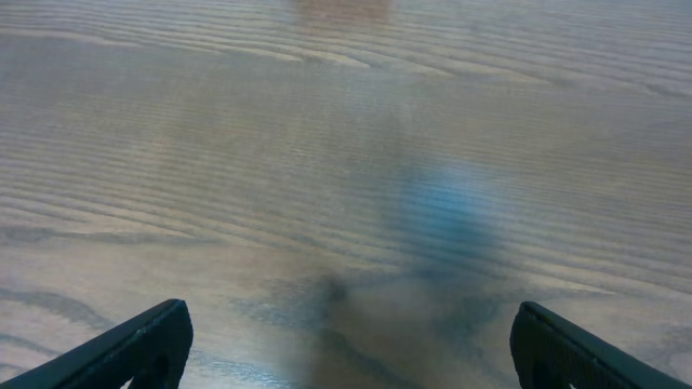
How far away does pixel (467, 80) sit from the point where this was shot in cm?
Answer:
30.4
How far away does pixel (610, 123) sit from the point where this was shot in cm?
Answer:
27.8
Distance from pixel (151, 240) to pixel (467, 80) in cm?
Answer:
27.8
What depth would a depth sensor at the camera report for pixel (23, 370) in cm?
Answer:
19.6
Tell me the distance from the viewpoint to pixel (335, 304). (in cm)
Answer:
21.2
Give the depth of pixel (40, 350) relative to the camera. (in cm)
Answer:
20.1
